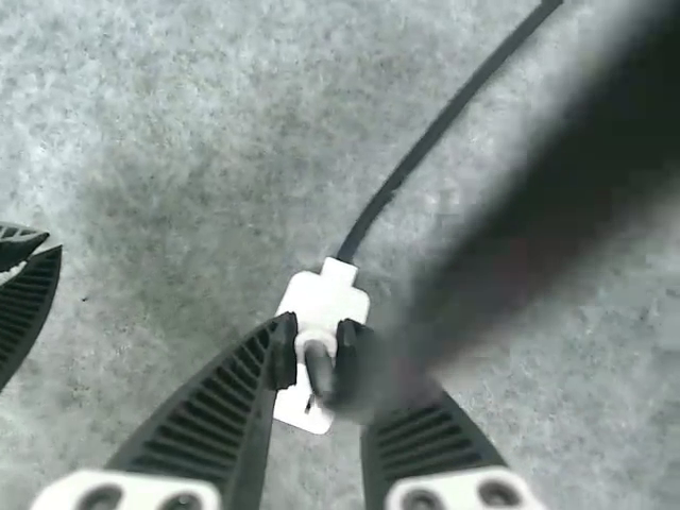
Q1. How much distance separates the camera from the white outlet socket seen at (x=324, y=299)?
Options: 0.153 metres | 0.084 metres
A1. 0.153 metres

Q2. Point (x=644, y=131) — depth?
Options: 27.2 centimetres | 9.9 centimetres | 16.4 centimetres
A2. 16.4 centimetres

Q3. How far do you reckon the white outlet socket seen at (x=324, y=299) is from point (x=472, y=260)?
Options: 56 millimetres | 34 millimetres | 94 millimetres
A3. 56 millimetres

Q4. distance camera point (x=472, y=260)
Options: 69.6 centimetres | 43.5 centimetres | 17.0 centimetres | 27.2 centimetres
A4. 17.0 centimetres

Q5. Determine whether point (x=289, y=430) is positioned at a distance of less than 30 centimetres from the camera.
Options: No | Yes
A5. Yes

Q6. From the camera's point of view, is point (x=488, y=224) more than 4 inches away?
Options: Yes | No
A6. Yes

